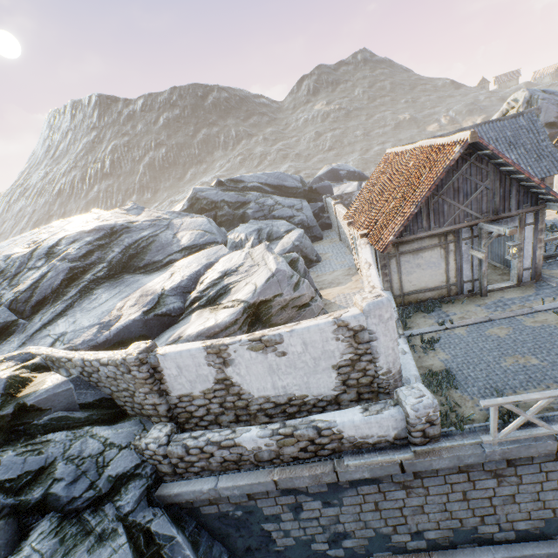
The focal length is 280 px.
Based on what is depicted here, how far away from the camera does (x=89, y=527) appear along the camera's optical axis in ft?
19.2

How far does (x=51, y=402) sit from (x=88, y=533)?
10.3 ft

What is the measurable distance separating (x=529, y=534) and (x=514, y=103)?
28481mm

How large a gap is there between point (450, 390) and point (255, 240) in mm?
14829

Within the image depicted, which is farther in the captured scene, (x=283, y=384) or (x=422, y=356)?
(x=422, y=356)

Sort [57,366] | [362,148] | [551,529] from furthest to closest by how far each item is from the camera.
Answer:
[362,148]
[57,366]
[551,529]

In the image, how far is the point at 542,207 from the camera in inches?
376

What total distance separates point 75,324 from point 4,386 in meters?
4.60

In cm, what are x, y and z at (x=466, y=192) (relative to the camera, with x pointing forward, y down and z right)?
(953, -296, 642)

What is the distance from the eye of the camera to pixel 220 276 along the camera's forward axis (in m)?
12.3

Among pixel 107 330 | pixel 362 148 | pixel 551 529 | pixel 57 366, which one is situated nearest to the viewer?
pixel 551 529

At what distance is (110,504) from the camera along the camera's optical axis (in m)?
6.26

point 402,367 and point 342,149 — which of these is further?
point 342,149

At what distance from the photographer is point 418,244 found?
10.5m

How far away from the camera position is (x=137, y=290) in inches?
504

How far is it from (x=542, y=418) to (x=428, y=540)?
13.0ft

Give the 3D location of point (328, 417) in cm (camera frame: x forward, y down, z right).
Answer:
(652, 323, 115)

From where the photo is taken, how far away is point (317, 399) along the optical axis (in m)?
7.21

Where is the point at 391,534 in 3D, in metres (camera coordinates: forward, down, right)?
(6.79, 6.20, 2.75)

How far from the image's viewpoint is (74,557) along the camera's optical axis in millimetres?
5312

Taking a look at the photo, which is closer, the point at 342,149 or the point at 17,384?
the point at 17,384

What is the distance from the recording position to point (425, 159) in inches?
406

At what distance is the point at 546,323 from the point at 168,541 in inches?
475
